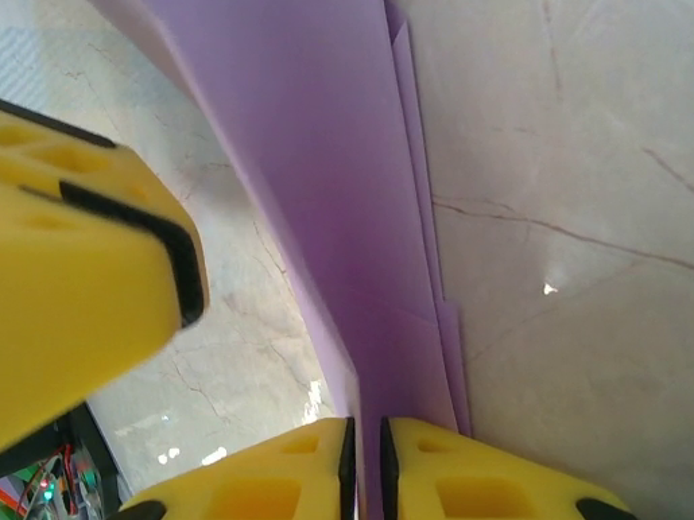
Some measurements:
Q: How far away from the fingertips is the light-purple paper sheet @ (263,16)? Roughly is fine. Tell me briefly.
A: Estimated at 7 cm.
